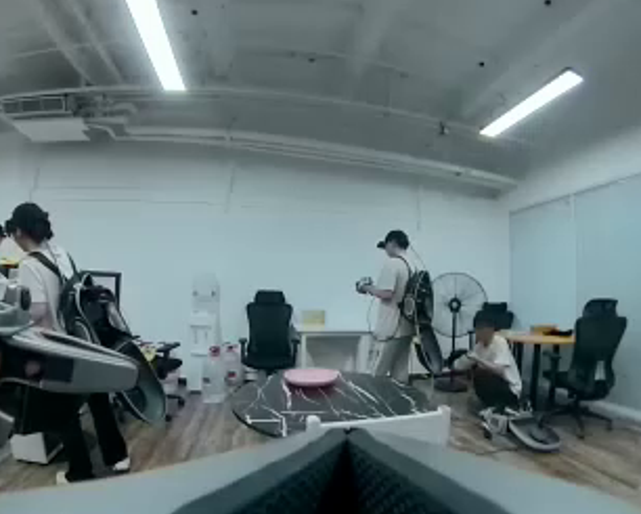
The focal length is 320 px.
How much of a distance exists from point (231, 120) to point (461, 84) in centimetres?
283.4

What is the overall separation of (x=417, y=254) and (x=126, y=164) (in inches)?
147.66

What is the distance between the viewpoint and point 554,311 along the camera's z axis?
3085 millimetres

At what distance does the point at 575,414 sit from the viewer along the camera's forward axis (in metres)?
2.025

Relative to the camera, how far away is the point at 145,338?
330.3cm

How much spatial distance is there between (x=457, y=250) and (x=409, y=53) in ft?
8.082

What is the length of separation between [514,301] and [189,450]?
4.036 metres

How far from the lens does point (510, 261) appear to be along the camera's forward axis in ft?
12.930

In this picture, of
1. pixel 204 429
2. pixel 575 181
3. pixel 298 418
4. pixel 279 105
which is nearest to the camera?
pixel 298 418

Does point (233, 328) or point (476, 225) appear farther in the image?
point (476, 225)

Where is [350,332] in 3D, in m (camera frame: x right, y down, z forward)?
(0.314, 0.790, 3.255)

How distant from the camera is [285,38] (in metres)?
2.945

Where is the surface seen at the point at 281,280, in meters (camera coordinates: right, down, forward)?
(-0.449, 0.263, 3.656)

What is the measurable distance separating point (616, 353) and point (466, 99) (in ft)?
11.035

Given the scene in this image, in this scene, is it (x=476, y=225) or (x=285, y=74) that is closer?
(x=285, y=74)

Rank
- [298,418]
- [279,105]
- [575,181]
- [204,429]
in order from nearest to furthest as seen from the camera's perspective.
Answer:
[298,418]
[204,429]
[575,181]
[279,105]

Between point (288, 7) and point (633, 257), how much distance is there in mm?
3928

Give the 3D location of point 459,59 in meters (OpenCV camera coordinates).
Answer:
(1.467, -2.170, 2.998)

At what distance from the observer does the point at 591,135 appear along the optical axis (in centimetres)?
265.0

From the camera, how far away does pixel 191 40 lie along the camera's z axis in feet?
9.401

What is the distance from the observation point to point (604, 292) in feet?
8.067

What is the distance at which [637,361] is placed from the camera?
1.992m

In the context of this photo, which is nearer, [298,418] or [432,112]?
[298,418]
